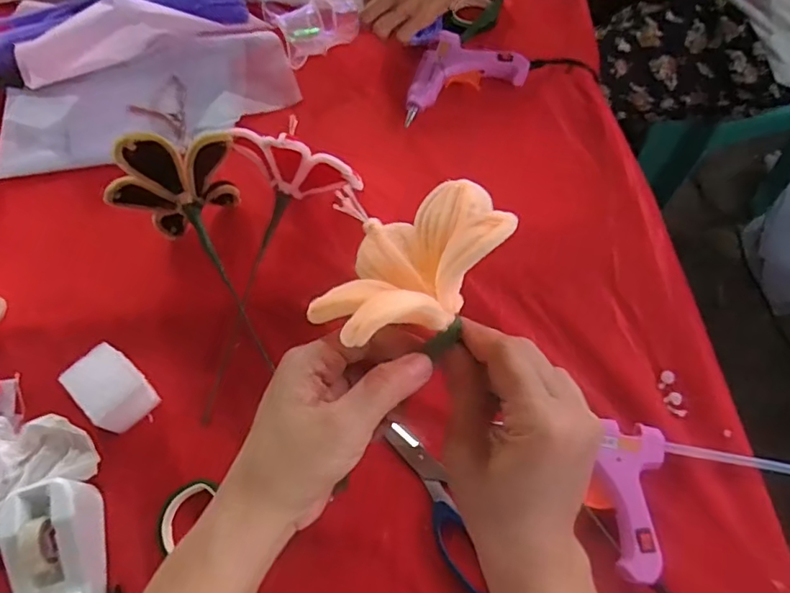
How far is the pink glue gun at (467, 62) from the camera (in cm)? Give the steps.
Opposite edges: (405, 107), (530, 62)
Physical size ≈ 13.9 cm
Size in the image = √((530 − 405)² + (107 − 62)²) = 133 px
Focal length ≈ 560 px
Distance = focal length × physical size ÷ size in the image = 560 × 13.9 ÷ 133 = 58.5 cm
